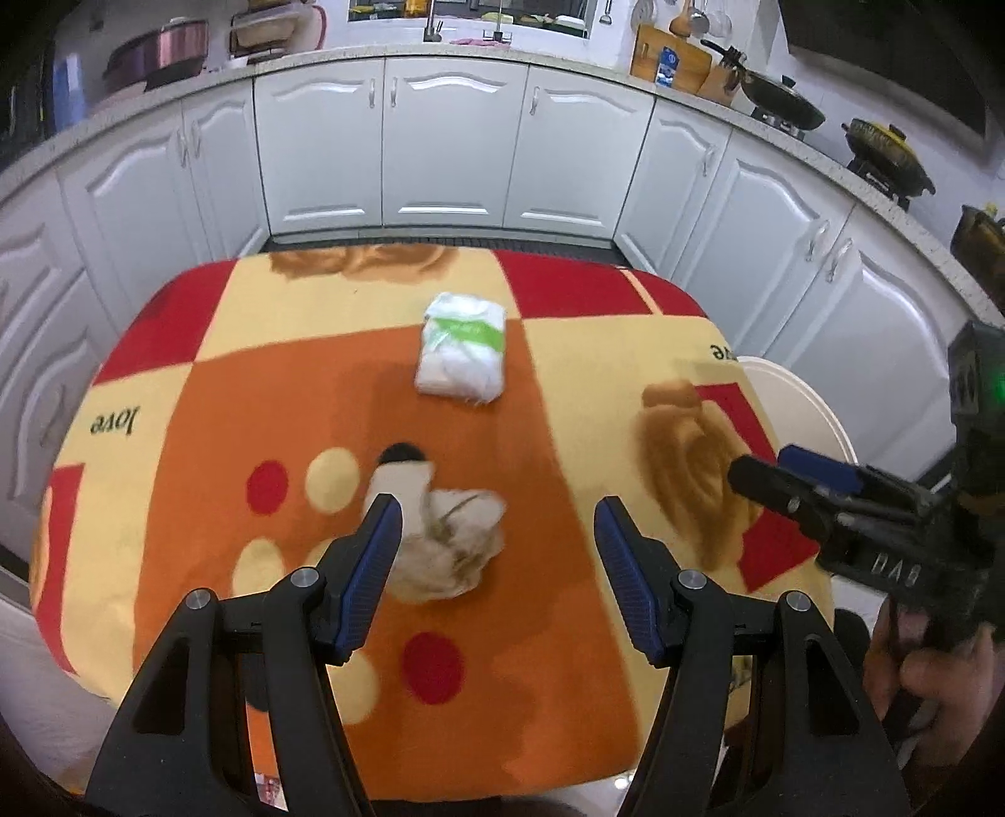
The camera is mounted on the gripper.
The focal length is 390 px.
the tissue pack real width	2.1 in
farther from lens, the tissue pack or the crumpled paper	the tissue pack
